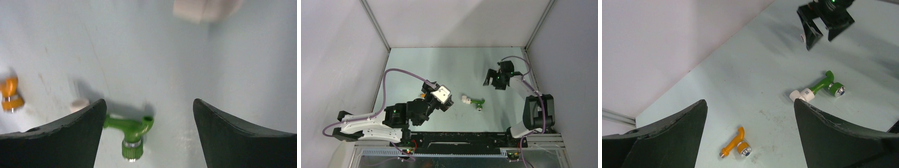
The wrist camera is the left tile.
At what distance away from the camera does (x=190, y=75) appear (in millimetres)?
193

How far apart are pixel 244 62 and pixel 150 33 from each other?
0.11m

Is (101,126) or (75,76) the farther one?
(75,76)

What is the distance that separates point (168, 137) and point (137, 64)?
13.0cm

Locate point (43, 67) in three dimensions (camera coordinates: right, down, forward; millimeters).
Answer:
(-211, -33, 297)

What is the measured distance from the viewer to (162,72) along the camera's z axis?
0.673 ft

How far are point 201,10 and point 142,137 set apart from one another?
0.22 m

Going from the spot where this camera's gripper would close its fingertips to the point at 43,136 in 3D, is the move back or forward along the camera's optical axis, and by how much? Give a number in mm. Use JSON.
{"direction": "back", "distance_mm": 85}

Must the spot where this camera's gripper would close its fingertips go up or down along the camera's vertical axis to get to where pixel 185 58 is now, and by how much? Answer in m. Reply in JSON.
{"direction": "up", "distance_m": 0.050}

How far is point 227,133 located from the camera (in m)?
0.08

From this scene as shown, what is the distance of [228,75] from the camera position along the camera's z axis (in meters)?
0.17

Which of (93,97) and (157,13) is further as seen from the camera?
(93,97)

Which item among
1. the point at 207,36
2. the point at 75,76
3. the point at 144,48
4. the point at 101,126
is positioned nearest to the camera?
the point at 101,126

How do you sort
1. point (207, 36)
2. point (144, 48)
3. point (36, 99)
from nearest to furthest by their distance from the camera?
point (207, 36) → point (144, 48) → point (36, 99)

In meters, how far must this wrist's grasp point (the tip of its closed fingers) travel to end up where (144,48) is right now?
0.08

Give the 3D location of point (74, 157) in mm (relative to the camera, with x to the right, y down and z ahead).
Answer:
(-45, 44, 90)

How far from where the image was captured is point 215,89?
188 mm

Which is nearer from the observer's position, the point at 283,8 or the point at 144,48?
the point at 283,8

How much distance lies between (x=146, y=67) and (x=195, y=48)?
69mm

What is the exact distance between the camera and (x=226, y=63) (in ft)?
0.56

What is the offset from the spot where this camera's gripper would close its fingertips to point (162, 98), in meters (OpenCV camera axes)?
(0.020, 0.004, 0.073)

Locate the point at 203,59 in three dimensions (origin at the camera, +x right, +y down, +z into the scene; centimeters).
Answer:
(6.3, -2.9, 17.9)

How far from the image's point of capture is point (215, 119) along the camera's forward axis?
9.8 centimetres

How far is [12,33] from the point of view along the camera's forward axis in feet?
0.95

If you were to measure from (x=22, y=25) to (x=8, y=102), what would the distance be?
192 millimetres

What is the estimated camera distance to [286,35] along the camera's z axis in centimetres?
14.2

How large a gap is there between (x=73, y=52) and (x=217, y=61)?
0.725 ft
